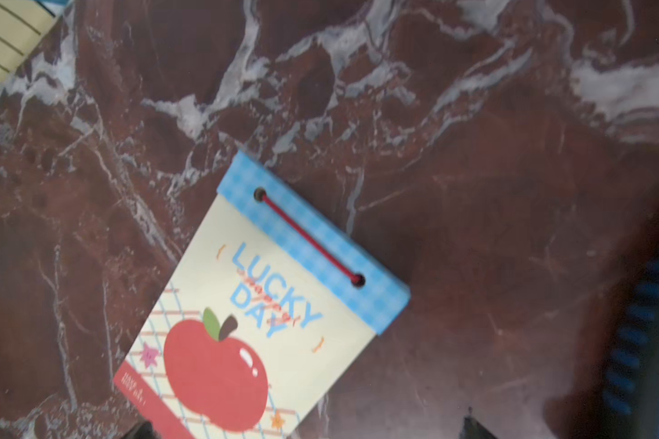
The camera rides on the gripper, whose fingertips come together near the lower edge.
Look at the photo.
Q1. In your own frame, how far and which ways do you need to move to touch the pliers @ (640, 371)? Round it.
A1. 4 in right; 1 in up; 1 in forward

